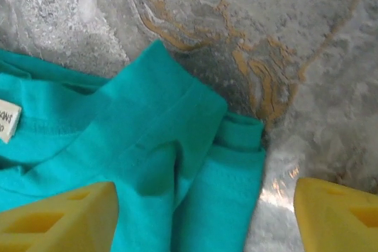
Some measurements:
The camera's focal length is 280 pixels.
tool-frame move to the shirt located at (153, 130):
left 1.9 centimeters, up 1.6 centimeters, forward 1.3 centimeters
